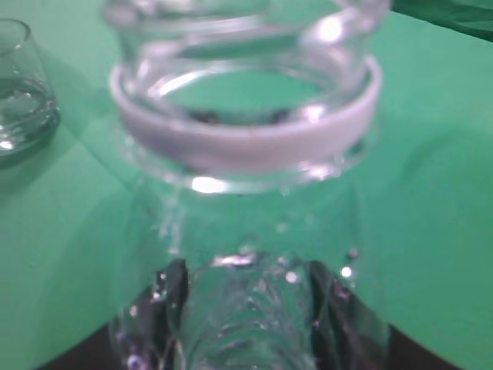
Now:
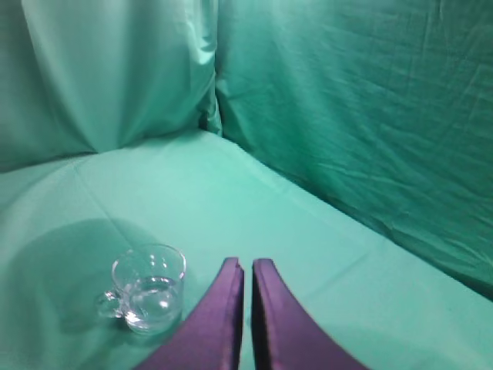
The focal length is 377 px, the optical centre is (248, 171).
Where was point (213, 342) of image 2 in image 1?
on the gripper
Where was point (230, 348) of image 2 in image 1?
on the gripper
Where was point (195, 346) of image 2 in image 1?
on the gripper
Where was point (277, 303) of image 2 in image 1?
on the gripper
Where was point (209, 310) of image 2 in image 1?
on the gripper
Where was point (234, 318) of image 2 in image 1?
on the gripper
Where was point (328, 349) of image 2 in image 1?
on the gripper
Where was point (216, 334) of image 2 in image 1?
on the gripper
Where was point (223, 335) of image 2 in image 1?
on the gripper
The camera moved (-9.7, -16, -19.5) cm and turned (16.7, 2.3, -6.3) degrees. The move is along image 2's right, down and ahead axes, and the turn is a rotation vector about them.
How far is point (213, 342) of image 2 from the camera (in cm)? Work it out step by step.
Same point in image 1: it moves with the camera, so can't triangulate
Depth ~ 7.2 cm
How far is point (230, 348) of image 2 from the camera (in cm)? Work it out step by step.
Same point in image 1: it moves with the camera, so can't triangulate
Depth ~ 7.2 cm
